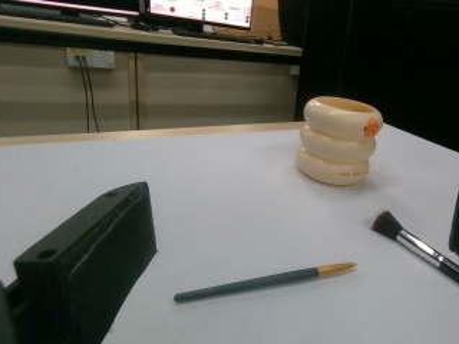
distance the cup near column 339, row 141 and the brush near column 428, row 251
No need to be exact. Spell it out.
Six inches
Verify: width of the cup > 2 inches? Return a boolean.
True
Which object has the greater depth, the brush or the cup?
The cup
